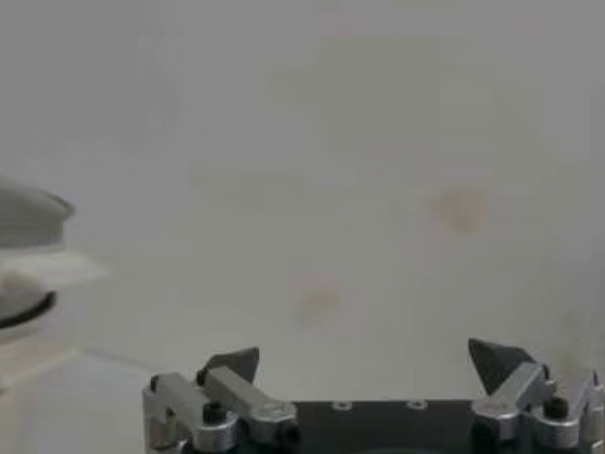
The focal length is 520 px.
**Question:** Report the depth value at point (326, 294).
**Answer:** 71.0 cm

**Question:** If you stretched a string from point (253, 344) straight to point (104, 439), how long would it be?
**Answer:** 24.0 cm

**Question:** Which lies at a shorter distance from the camera: point (385, 22) or point (104, 439)?
**Answer:** Point (104, 439)

**Question:** Under 29 cm from the camera, point (371, 187)? True or false?
**Answer:** False

**Question:** Looking at this photo, what's the depth of point (289, 41)?
**Answer:** 68.3 cm

**Question:** Quick sanity check: point (253, 344) more than 200 cm out from the camera? True or false?
**Answer:** False

**Question:** Does the gap between the lens and point (586, 19) exceed 53 cm? True or false?
**Answer:** True

